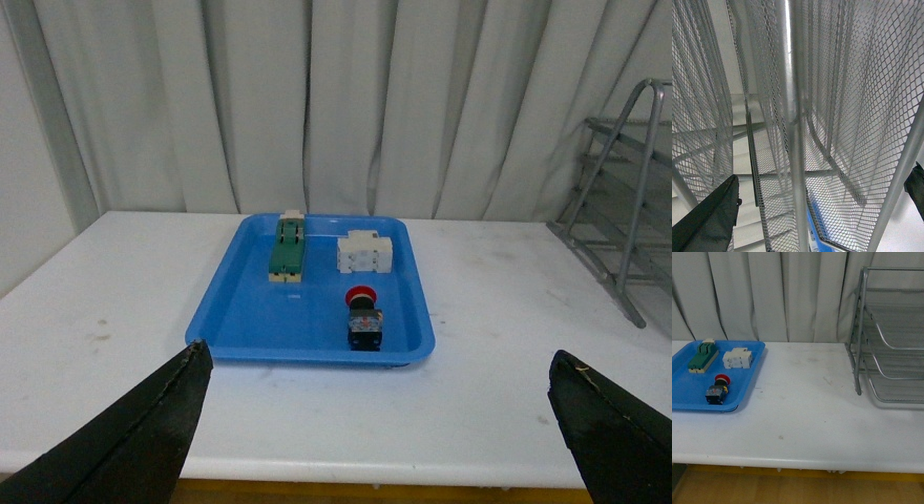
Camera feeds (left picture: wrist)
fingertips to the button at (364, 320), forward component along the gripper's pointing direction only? About 28.4cm.
